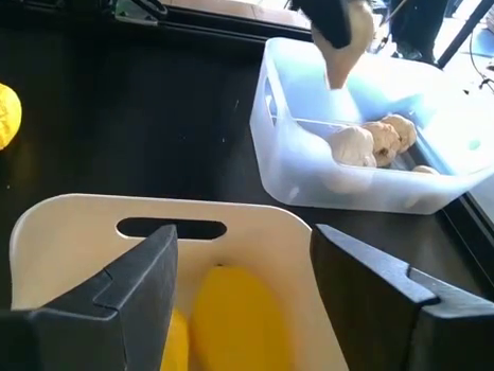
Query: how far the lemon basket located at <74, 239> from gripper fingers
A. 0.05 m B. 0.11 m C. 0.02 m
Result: B
